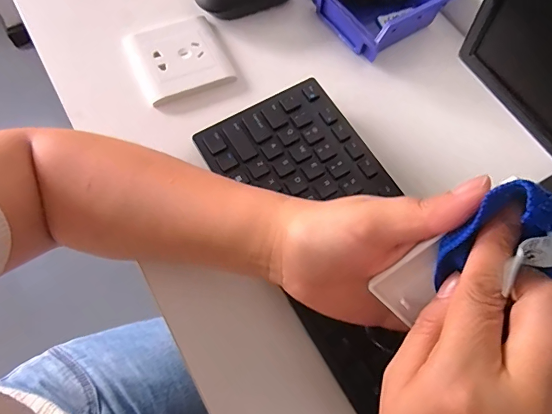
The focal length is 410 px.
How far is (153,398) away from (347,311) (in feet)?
0.98

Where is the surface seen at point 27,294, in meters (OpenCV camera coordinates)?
(-0.364, 0.127, 0.597)

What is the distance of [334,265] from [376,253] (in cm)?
2.2

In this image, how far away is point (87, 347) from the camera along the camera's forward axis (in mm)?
477

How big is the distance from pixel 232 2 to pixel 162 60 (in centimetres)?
9.5

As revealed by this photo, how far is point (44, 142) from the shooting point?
11.16 inches

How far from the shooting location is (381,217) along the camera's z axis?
0.642 feet

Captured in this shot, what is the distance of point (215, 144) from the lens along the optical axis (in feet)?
1.14

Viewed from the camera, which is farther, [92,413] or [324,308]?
[92,413]

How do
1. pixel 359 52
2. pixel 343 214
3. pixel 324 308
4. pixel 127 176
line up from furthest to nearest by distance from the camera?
pixel 359 52
pixel 127 176
pixel 324 308
pixel 343 214

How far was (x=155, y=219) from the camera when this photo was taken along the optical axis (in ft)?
0.85

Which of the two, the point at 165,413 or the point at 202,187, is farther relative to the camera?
the point at 165,413

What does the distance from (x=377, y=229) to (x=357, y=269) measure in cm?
2.6

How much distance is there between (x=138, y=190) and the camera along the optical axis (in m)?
0.26

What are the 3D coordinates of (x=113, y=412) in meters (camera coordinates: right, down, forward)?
(-0.167, 0.210, 0.419)

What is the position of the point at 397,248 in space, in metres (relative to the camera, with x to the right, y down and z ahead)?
(0.060, 0.020, 0.202)

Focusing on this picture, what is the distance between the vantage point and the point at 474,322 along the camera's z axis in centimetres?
16.5

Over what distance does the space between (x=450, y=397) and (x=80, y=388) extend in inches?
15.69

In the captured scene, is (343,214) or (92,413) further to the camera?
(92,413)

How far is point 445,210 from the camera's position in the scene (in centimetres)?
18.3

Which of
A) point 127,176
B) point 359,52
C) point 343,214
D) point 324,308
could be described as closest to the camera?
point 343,214

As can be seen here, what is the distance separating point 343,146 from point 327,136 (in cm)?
1.6

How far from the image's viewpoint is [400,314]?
0.21 metres
